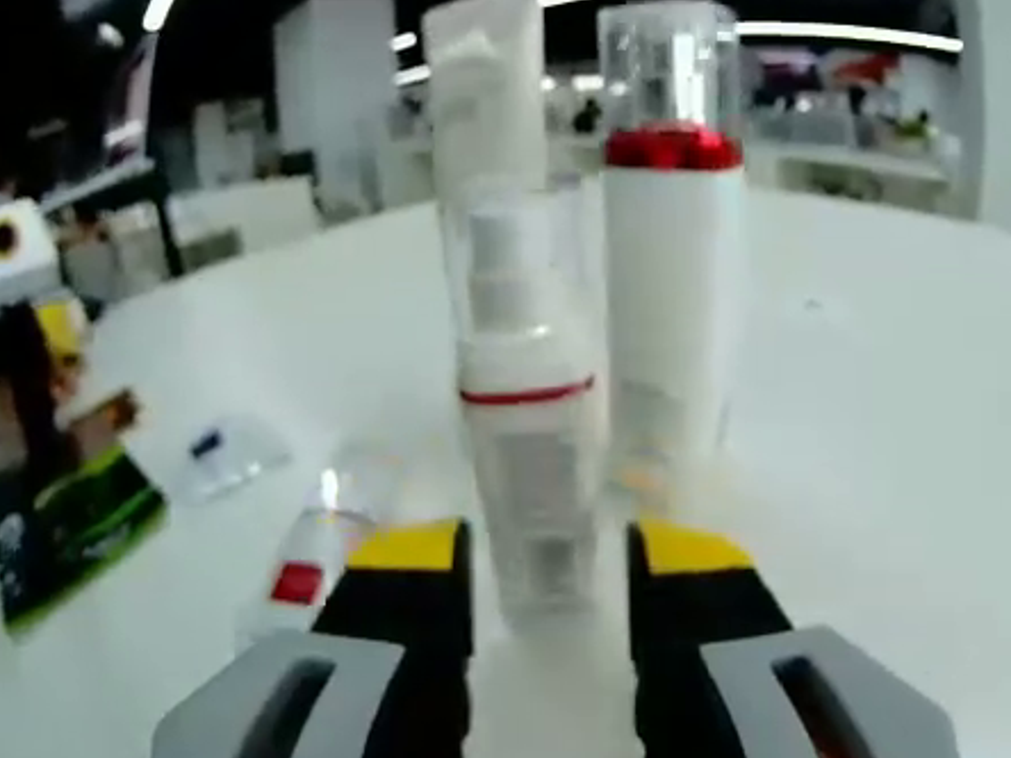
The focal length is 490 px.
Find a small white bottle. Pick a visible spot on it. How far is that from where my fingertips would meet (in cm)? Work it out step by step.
Where the fingertips would meet: at (596, 512), depth ≈ 12.8 cm
Small white bottle: at (524, 358), depth ≈ 8.9 cm
Forward = object depth - fingertip depth = 8.9 - 12.8 = -3.9 cm
Right of the fingertips ≈ -1.7 cm
Down from the fingertips ≈ -4.7 cm
Distance = √(forward² + right² + down²) = √((-3.9)² + (-1.7)² + (-4.7)²) = 6.3 cm
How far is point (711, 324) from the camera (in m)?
0.134
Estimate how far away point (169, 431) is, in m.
0.210
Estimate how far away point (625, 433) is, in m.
0.162
